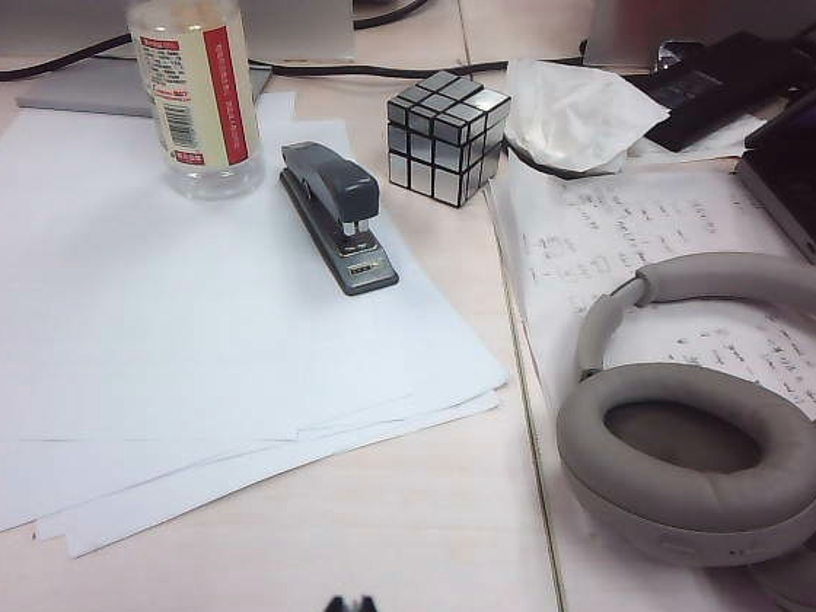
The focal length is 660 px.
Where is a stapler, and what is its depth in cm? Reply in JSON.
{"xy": [334, 195], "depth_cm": 35.8}
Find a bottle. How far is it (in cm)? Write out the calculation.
Position in the image: (191, 51)
Edges: (152, 104), (250, 87)
Apparent size = √((250 − 152)² + (104 − 87)²) = 99 px
Real size ≈ 5.8 cm
Depth = focal length × real size / apparent size = 660 × 5.8 / 99 = 38.7 cm
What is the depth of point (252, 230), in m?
0.418
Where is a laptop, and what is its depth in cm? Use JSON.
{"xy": [803, 166], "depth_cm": 44.5}
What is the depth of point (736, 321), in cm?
37.0
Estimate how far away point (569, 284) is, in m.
0.388
